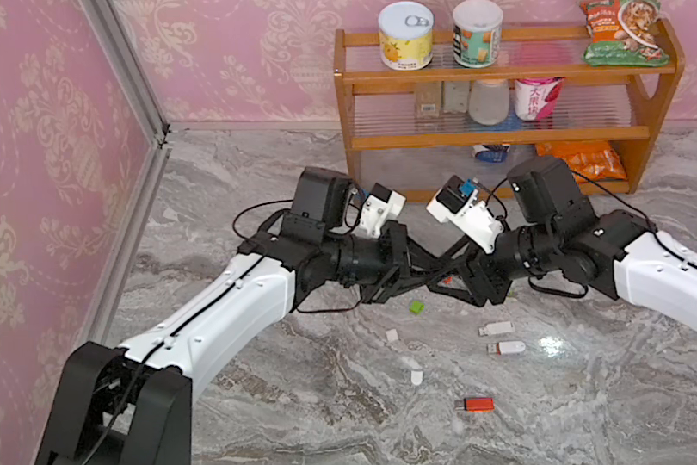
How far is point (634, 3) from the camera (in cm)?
92.3
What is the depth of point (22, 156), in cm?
86.0
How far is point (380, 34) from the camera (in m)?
0.876
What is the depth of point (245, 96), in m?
1.215
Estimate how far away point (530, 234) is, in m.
0.723
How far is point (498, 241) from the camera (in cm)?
74.6
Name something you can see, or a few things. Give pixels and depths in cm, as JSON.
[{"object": "wooden shelf rack", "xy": [410, 133], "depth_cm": 104.7}, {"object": "blue item on shelf", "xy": [493, 154], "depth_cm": 112.6}, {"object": "pink white cup", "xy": [536, 98], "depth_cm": 98.0}, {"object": "yellow white can", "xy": [405, 28], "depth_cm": 87.0}, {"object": "green red snack packet", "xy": [623, 33], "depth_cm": 88.6}, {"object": "green orange can", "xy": [478, 22], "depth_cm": 85.9}]
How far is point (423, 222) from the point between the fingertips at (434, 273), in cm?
9.5
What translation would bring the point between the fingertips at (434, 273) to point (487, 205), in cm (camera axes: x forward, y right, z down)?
-7.8, 6.1, -8.9
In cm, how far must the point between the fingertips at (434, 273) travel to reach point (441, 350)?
18.2
